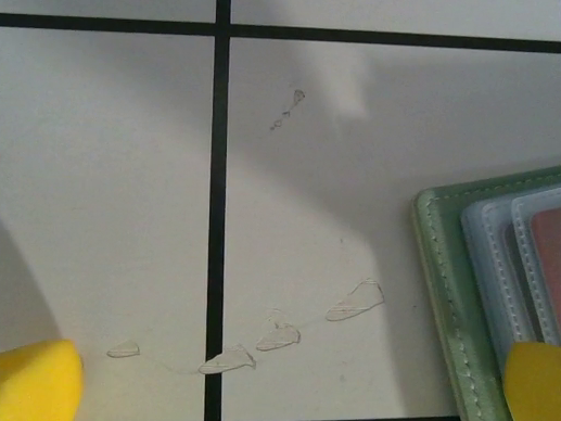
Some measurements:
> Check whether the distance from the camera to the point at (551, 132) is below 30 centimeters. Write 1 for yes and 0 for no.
1
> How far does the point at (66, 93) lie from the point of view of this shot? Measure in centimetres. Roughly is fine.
About 11 centimeters.
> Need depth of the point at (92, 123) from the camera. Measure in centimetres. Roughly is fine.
The camera is 11 centimeters from the point at (92, 123).
